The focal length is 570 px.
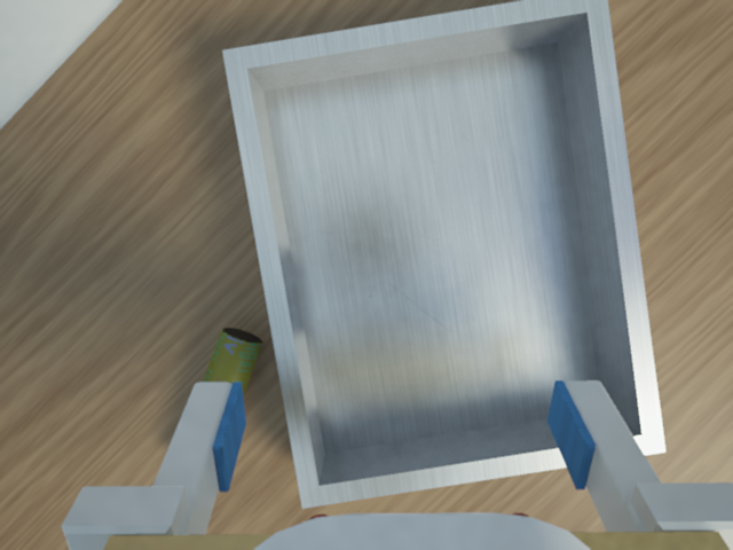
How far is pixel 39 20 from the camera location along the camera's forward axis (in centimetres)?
19.3

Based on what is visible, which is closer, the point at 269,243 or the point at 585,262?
the point at 269,243

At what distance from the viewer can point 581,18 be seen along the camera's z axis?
168 mm

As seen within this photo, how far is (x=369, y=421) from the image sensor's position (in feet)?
0.647

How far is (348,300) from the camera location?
7.65 inches

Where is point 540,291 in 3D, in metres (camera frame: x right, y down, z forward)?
(0.059, 0.006, 0.194)

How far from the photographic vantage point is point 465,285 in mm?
194

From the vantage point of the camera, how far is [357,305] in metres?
0.194

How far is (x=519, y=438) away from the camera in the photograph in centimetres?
18.4

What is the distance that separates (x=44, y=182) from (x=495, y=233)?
6.08 inches

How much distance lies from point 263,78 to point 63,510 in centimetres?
16.5

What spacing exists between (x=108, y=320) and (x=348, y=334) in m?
0.084

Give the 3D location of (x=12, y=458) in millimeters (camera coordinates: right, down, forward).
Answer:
(-125, 65, 201)

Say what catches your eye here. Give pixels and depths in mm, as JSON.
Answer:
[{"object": "tray", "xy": [443, 242], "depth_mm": 193}]

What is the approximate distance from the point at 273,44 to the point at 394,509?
0.158 m

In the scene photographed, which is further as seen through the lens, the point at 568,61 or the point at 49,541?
the point at 49,541

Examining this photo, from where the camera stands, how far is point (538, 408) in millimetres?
197
